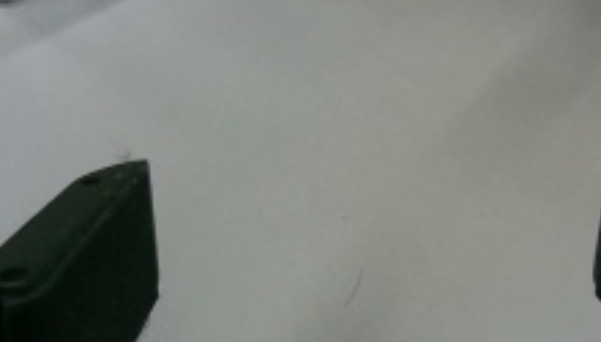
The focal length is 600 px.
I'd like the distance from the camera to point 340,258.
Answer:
Around 19.2 centimetres.
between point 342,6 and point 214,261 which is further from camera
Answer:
Point 342,6.
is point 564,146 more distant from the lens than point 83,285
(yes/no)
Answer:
Yes.
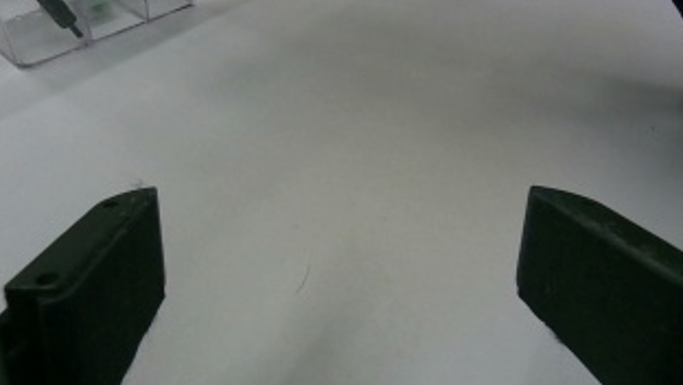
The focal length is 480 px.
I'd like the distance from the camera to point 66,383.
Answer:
Around 6.4 centimetres.
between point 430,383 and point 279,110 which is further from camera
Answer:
Point 279,110.
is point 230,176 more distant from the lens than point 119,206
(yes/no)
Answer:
Yes.
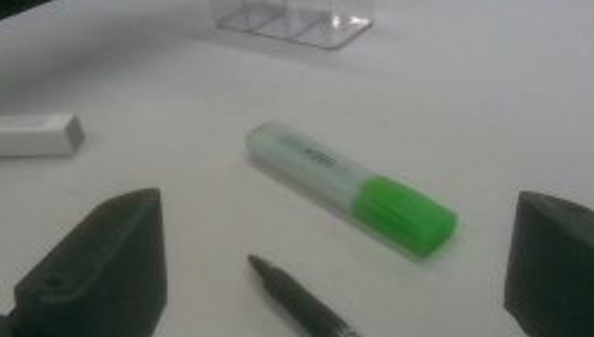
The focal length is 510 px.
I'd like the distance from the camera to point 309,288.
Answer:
Around 20.7 centimetres.
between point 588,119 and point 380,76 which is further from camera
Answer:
Point 380,76.
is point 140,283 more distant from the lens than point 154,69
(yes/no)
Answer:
No.
